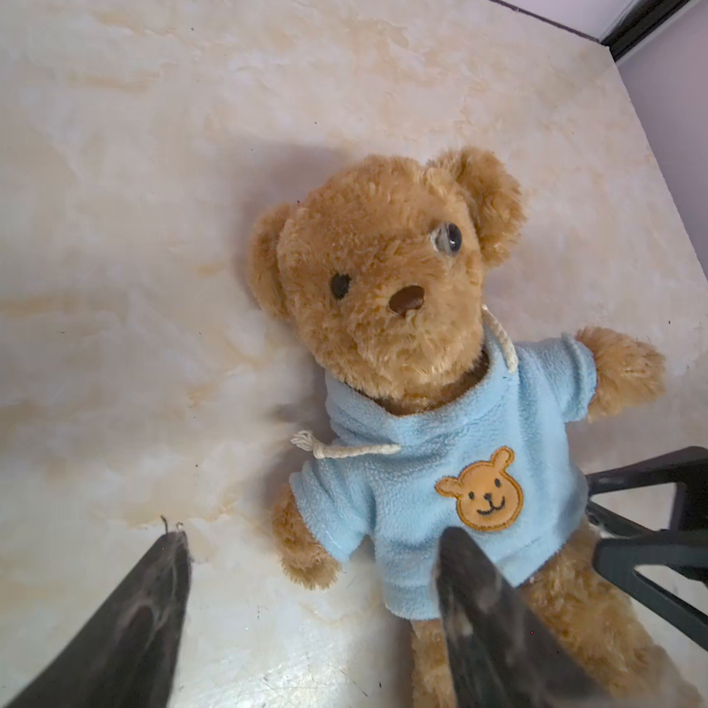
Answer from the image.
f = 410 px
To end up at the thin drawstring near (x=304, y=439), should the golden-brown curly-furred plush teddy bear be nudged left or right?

Left

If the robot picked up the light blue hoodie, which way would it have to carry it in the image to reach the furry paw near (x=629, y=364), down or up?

Up

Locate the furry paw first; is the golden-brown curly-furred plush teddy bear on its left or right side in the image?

Left

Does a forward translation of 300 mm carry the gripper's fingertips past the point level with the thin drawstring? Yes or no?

Yes

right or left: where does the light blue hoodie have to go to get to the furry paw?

Right

